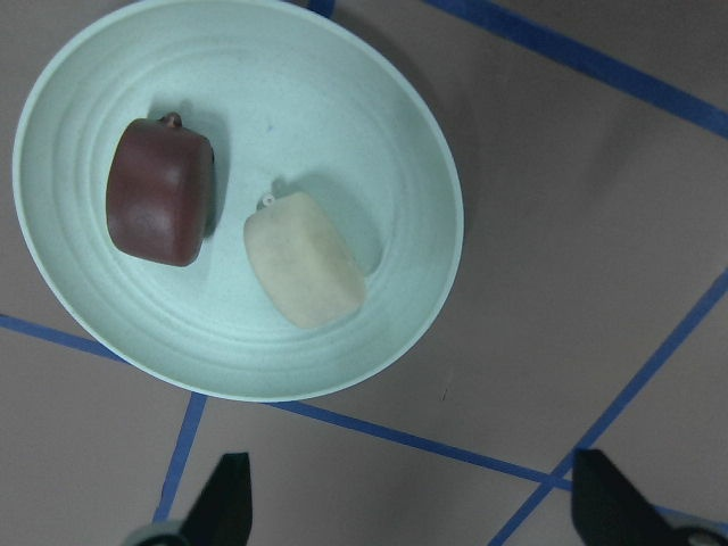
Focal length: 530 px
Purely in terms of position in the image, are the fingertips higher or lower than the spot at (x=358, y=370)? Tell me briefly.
The fingertips are lower in the image.
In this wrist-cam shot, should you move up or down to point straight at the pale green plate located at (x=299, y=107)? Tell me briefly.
Up, in its own frame.
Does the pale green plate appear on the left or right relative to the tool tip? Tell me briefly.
My answer: left.
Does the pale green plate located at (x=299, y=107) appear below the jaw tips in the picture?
No.
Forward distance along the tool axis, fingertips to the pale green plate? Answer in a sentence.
I'd say 8.3cm.
